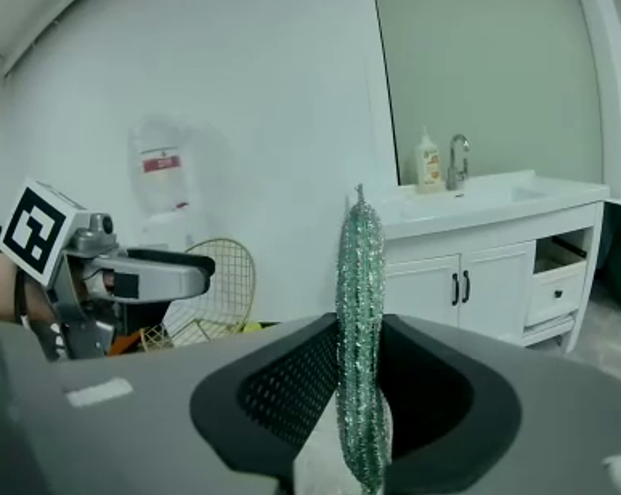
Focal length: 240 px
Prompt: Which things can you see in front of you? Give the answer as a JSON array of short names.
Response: ["glittery green object", "black gripper fingers", "second gripper with a black-and-white marker", "wire basket", "plastic bag on the wall", "white vanity cabinet", "sink", "faucet", "pump bottle", "mirror"]

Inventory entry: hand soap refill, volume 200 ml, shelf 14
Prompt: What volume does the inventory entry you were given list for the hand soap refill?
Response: The entry lists a volume of 200 ml.

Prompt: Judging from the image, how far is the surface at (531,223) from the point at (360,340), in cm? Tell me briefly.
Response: They're about 83.3 centimeters apart.

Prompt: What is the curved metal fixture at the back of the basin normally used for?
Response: Dispensing water

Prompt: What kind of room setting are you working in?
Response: A bathroom-like washing area

